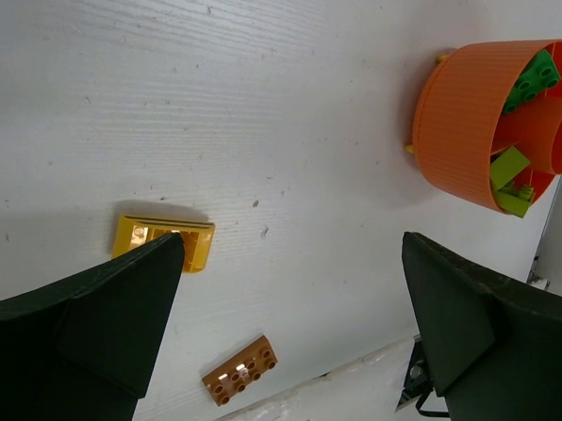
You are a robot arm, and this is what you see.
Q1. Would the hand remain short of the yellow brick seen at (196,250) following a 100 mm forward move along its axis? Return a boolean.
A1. false

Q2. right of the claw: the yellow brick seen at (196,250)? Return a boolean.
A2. false

